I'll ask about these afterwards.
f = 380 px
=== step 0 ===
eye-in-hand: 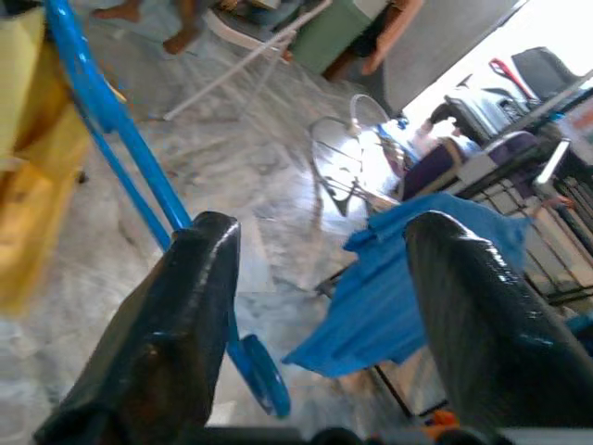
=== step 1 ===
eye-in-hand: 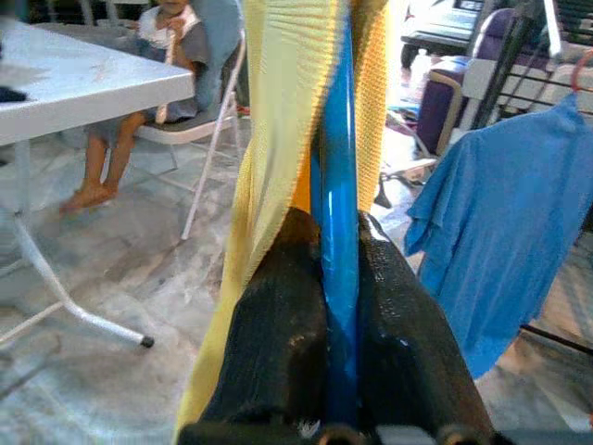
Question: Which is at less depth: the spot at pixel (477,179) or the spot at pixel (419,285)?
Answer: The spot at pixel (419,285)

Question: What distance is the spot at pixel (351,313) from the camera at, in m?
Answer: Roughly 0.06 meters

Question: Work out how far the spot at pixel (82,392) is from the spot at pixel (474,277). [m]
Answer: Roughly 0.95 meters

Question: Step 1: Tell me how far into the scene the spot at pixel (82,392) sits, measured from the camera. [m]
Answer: Roughly 0.92 meters

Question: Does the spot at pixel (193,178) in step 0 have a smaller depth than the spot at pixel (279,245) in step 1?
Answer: Nope

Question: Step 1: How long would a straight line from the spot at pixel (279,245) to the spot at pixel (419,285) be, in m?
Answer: Roughly 0.03 meters

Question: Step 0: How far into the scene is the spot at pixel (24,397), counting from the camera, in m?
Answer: Roughly 0.72 meters

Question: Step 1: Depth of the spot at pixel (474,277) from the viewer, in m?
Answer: Roughly 0.73 meters

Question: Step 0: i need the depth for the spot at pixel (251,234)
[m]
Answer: Roughly 1.33 meters

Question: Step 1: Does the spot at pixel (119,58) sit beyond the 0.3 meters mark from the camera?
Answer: Yep

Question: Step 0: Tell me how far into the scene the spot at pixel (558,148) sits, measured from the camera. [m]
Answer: Roughly 0.99 meters

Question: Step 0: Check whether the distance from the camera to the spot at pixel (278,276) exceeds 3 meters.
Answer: Nope

